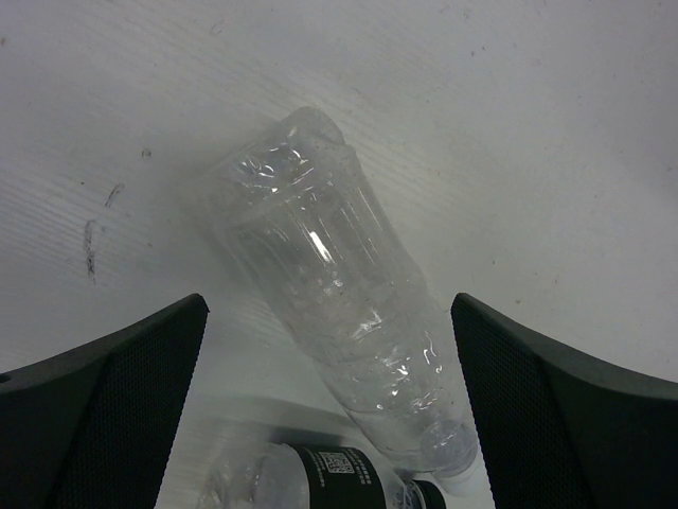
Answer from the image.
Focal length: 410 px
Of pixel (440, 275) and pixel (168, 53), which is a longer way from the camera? Pixel (440, 275).
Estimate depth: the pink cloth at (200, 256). Not found.
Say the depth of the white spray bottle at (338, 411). Not in the image.
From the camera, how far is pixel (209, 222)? 18.7 cm.
